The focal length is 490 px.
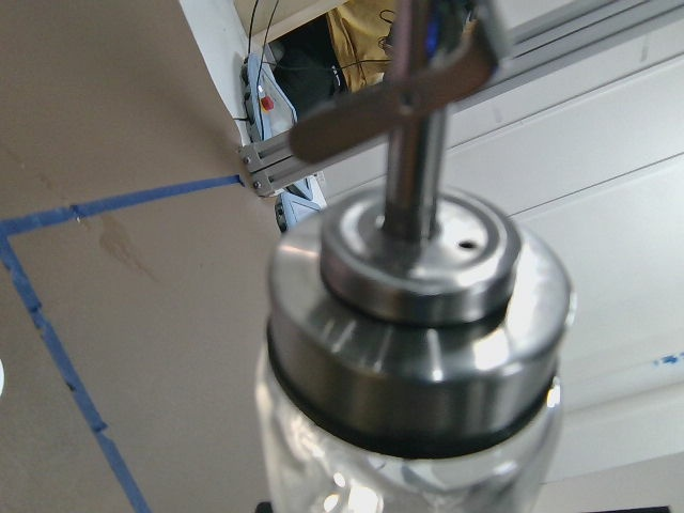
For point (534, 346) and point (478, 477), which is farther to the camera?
point (478, 477)

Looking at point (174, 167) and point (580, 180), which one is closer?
point (174, 167)

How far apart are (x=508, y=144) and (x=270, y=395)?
2.449 metres

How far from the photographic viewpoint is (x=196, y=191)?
1.647 ft

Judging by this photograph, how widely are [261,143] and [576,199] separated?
217.2 cm

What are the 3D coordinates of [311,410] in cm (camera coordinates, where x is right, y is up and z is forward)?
(-1.0, -4.8, 15.2)

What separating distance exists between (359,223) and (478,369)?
0.193 ft

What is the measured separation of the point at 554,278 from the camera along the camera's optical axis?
16.7 centimetres

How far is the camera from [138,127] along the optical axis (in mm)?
446

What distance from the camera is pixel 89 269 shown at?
332 millimetres

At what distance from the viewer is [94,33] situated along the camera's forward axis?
0.432 metres

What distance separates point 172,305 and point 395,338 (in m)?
0.304

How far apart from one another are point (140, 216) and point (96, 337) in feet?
0.399

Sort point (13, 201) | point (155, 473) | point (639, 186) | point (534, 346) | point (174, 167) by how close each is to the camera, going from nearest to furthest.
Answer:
point (534, 346)
point (13, 201)
point (155, 473)
point (174, 167)
point (639, 186)

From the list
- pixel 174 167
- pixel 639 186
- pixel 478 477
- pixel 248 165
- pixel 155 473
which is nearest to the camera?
pixel 478 477

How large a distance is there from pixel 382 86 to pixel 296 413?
0.103 meters

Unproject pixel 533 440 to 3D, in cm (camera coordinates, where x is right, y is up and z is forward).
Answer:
(7.5, -7.3, 19.5)

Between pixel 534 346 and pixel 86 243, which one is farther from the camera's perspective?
pixel 86 243

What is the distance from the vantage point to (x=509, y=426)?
14.8 centimetres

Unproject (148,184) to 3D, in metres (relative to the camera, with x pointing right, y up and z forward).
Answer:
(-0.170, 0.061, 0.430)

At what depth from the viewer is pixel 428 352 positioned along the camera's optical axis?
5.42 inches

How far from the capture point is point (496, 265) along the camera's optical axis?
146 millimetres

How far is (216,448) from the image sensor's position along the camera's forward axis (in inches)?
15.28
